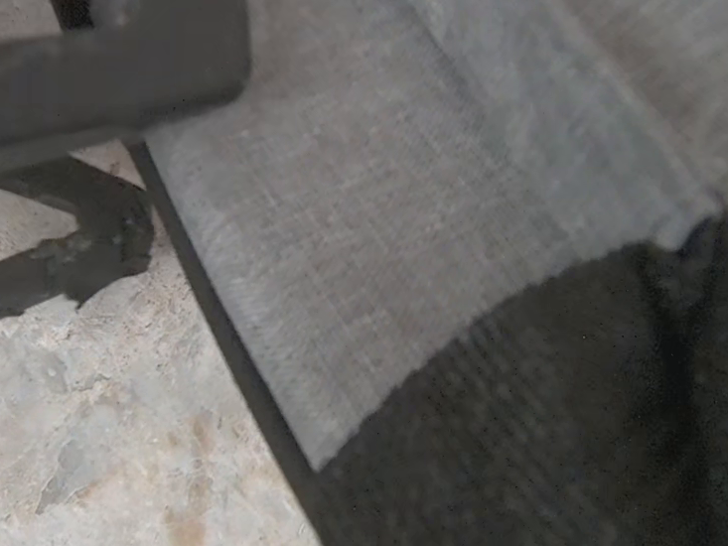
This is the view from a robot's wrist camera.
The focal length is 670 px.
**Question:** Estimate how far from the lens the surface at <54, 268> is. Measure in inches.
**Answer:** Maybe 6.0 inches.

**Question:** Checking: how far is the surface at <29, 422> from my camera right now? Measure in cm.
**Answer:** The depth is 18.3 centimetres.

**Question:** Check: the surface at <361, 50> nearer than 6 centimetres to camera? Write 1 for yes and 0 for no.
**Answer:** 0

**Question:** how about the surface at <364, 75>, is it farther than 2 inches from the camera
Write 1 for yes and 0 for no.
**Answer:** 1

